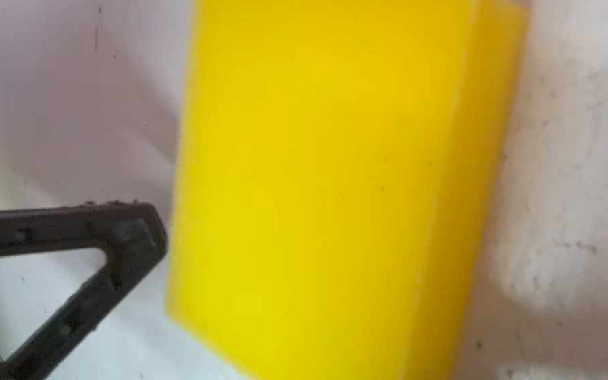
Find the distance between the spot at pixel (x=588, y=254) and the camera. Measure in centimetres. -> 7.7 cm.
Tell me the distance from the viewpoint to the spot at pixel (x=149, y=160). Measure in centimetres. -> 18.2 cm.
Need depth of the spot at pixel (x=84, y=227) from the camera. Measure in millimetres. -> 136 mm.
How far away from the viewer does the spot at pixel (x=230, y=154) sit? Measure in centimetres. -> 10.7 cm.
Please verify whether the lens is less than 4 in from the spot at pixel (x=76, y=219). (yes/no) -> No.
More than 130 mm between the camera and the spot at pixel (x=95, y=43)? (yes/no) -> Yes.
